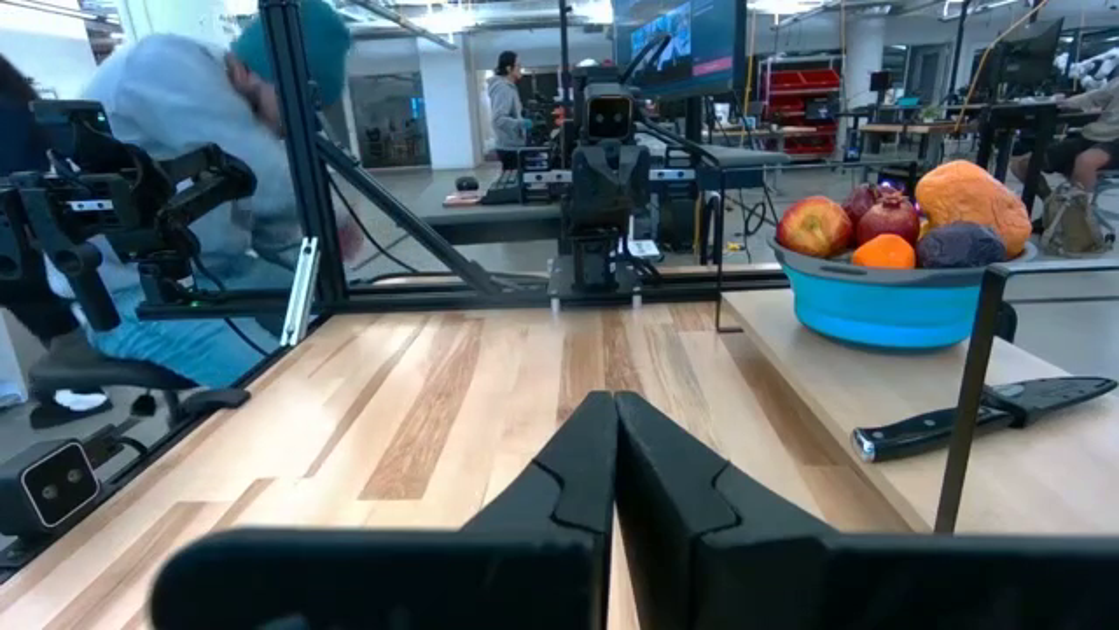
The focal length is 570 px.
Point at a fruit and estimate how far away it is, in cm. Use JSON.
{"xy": [813, 228], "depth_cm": 49.9}
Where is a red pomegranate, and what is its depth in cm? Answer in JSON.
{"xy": [892, 217], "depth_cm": 47.1}
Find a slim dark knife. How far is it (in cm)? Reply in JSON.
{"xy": [1020, 401], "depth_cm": 35.6}
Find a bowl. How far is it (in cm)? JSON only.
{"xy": [864, 305], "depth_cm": 45.4}
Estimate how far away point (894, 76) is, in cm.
392.1
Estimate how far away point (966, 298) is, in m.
0.436
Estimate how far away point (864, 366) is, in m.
0.448
